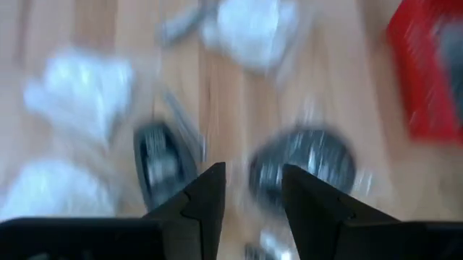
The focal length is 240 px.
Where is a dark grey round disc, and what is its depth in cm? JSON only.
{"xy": [307, 148], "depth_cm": 21.0}
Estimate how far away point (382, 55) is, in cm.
23.9
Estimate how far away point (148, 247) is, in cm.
3.6
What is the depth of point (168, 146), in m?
0.18
